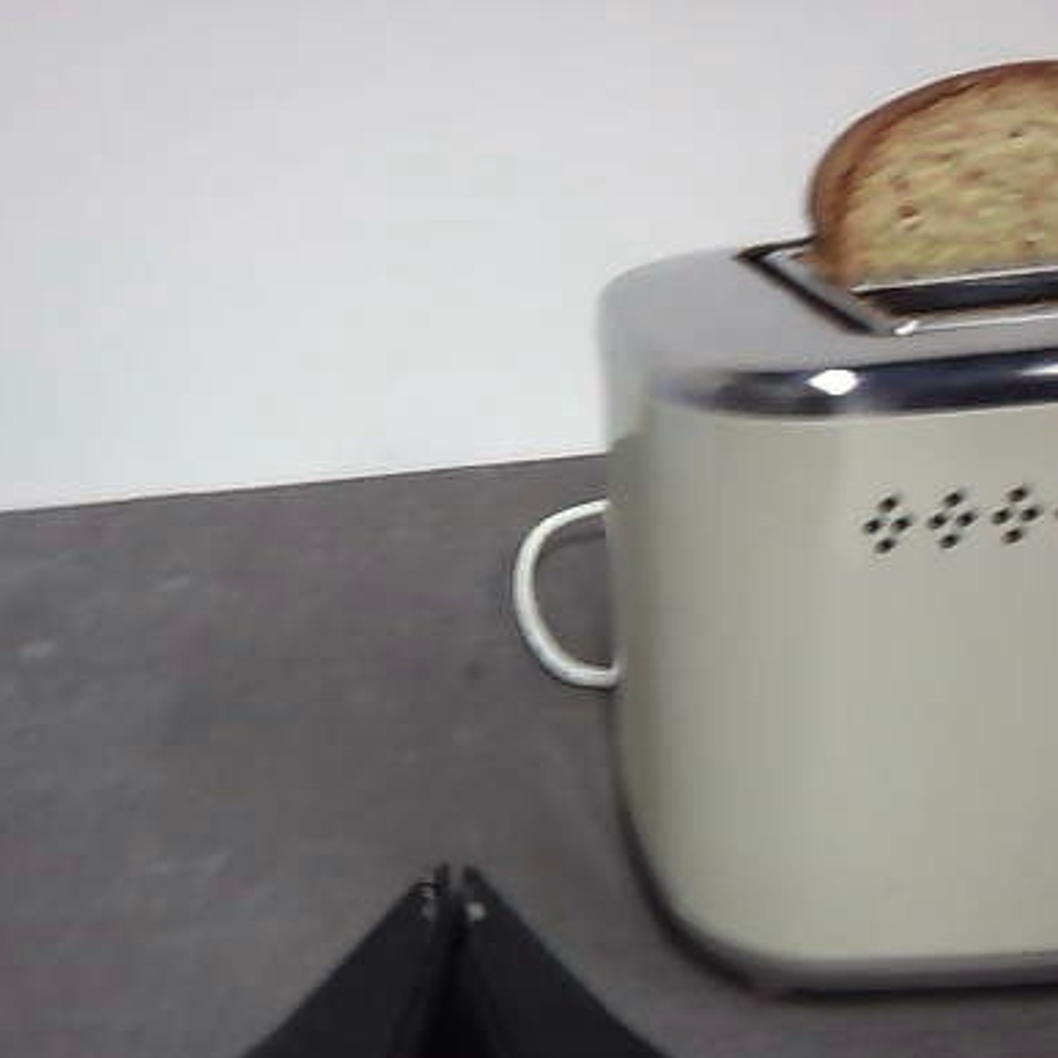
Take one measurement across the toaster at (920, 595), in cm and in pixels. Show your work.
True span ~ 17.8 cm
Endpoints: (905, 286), (940, 982)
Span in the image = sqrt((940 - 905)**2 + (982 - 286)**2) = 697 px
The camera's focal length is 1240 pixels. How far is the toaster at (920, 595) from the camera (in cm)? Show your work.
Depth = focal length * true span / span in the image = 1240 * 17.8 / 697 = 31.7 cm
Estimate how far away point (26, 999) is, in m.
0.38
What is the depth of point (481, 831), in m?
0.43
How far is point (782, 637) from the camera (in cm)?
28.7
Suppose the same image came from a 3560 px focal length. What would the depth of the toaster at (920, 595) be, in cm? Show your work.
Depth = focal length * true span / span in the image = 3560 * 17.8 / 697 = 90.9 cm
